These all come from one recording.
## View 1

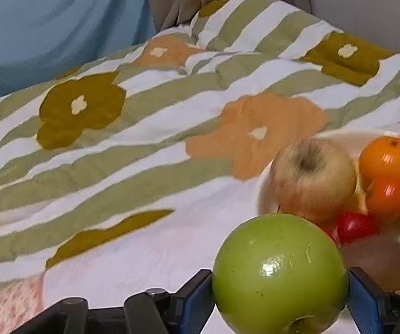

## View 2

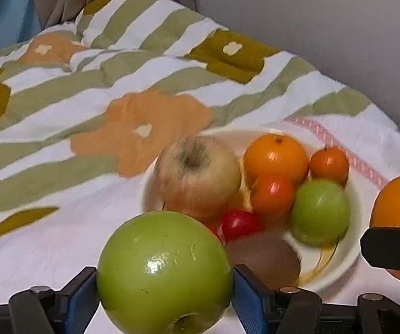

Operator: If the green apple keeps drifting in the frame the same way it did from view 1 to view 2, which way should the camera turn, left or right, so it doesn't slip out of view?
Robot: left
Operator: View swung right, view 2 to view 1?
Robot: no
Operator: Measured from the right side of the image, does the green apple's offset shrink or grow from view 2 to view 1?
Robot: shrink
